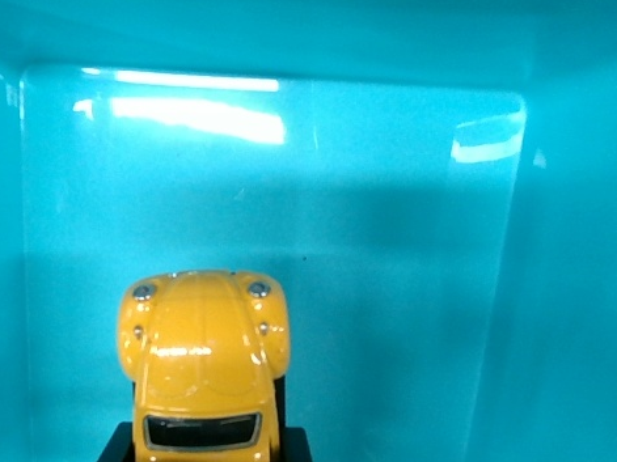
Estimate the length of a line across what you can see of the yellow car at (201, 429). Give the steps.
Actual span ≈ 3.8 cm
Opposite edges: (134, 429), (278, 429)
Apparent span = 278 − 134 = 144 px
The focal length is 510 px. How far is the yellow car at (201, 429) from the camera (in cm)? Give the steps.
Depth = focal length × actual span ÷ apparent span = 510 × 3.8 ÷ 144 = 13.5 cm
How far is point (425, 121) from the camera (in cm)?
21.9
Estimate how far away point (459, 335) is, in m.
0.238
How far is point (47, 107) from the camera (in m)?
0.223
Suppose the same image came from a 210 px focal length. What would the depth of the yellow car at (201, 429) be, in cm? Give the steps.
Depth = focal length × actual span ÷ apparent span = 210 × 3.8 ÷ 144 = 5.5 cm
